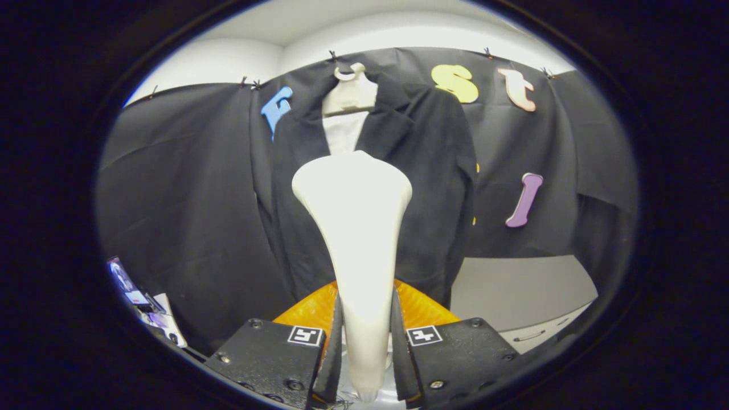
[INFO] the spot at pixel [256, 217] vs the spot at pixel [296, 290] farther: spot at pixel [256, 217]
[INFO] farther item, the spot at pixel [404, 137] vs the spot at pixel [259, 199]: spot at pixel [259, 199]
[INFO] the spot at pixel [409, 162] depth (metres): 0.259
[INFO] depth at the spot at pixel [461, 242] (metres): 0.306
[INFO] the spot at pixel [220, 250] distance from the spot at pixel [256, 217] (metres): 0.308
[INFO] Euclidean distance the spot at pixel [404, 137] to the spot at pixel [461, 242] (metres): 0.235
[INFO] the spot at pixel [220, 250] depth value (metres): 0.661
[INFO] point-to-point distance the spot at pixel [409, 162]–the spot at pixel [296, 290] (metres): 0.389
